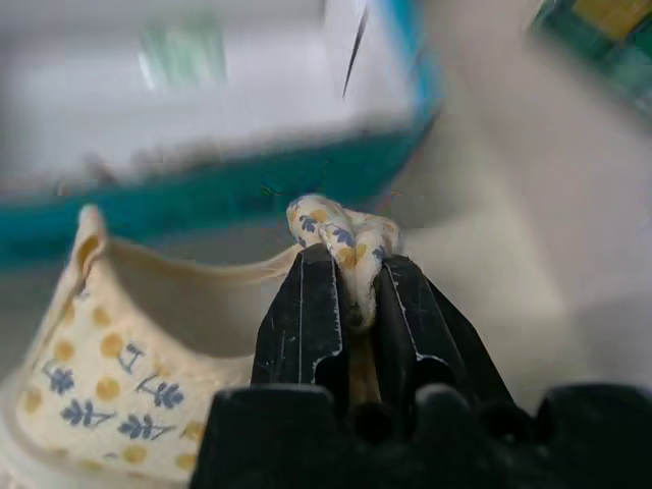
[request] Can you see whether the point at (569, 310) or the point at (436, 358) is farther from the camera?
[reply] point at (569, 310)
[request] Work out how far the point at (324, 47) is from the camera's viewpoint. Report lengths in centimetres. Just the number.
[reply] 23.5
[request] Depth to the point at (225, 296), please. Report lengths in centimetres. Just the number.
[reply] 11.9
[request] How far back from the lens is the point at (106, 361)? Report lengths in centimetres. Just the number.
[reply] 9.2
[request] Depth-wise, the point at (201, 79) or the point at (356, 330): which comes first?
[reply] point at (356, 330)
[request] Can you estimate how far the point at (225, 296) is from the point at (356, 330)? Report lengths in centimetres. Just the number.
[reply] 5.2
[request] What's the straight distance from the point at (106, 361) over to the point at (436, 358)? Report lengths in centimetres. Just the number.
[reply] 7.4
